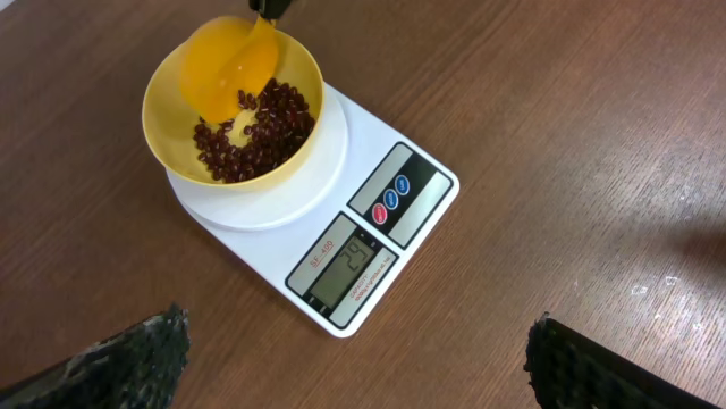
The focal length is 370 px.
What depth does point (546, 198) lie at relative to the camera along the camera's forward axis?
300mm

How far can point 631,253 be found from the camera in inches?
11.23

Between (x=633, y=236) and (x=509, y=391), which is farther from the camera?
(x=633, y=236)

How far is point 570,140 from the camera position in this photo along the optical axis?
1.029ft

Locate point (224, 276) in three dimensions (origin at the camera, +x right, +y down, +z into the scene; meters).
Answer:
(-0.111, 0.056, 0.291)

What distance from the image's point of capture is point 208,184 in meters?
0.220

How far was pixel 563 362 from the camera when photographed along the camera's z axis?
0.084m

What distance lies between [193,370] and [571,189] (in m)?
0.329

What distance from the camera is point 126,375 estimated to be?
0.072 metres

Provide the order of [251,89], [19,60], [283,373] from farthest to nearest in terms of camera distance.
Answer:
[19,60] → [283,373] → [251,89]

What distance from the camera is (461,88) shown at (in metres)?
0.331

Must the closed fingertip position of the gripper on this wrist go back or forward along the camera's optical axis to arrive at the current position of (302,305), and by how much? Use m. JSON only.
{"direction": "forward", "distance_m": 0.169}

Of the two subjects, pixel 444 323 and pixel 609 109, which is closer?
pixel 444 323

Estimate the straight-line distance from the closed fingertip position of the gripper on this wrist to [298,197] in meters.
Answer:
0.184

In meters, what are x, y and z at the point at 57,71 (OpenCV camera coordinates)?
(-0.300, -0.131, 0.356)

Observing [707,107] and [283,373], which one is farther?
[707,107]

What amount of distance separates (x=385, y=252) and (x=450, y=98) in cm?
15.4

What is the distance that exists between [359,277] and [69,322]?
23.1 centimetres

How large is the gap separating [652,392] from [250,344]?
0.865 feet

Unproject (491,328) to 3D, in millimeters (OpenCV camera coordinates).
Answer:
(95, 92, 273)

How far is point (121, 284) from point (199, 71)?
0.626 ft

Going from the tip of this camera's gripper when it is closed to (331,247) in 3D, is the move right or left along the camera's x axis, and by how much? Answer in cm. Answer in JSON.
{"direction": "left", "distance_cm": 2.3}

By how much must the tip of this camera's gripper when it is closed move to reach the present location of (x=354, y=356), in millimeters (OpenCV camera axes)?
(-6, 77, 176)

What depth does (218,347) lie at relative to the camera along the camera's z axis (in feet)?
0.906

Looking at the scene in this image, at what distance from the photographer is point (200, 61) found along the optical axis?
0.690 feet

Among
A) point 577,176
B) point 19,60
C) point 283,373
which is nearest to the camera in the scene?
point 283,373

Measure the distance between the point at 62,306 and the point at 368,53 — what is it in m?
0.334
